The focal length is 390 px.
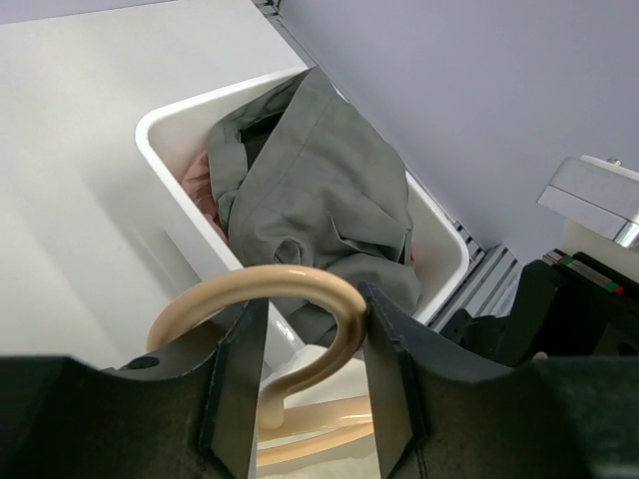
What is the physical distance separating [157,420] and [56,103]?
0.624 meters

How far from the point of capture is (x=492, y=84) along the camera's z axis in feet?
2.180

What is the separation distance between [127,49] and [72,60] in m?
0.085

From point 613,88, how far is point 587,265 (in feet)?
1.721

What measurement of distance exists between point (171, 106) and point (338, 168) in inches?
7.45

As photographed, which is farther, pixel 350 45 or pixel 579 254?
pixel 350 45

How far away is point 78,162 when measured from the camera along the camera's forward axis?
1.664ft

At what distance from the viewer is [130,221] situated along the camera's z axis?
504mm

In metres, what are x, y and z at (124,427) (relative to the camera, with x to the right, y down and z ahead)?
(-0.023, 0.021, 0.045)

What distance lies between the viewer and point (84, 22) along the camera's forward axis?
60.2cm

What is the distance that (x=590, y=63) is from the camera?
22.17 inches

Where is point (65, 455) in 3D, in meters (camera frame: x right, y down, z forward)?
(-0.023, 0.019, 0.035)

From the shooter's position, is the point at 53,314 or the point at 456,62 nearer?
the point at 53,314

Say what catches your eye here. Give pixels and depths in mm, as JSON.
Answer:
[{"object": "grey garment", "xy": [319, 170], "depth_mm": 435}]

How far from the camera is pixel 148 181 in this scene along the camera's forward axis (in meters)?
0.538

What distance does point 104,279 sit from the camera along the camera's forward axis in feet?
1.514

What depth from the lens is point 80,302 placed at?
1.446 feet

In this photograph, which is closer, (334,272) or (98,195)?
(334,272)
